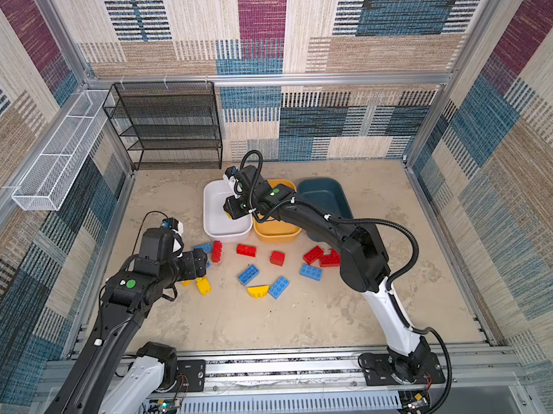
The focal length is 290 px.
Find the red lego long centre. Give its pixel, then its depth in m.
(241, 249), 0.952 m
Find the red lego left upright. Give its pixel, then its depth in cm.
(218, 245), 96.8 cm
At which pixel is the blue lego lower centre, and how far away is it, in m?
(280, 285), 0.887 m
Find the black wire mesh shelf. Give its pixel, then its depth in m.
(161, 125), 1.122 m
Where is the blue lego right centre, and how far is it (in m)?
(309, 271), 0.913 m
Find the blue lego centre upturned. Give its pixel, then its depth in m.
(249, 274), 0.908 m
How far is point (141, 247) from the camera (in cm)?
56.0
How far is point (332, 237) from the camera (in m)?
0.595
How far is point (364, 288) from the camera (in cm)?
58.4
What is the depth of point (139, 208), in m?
1.105
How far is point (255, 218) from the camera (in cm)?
71.9
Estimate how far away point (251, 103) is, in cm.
105.8
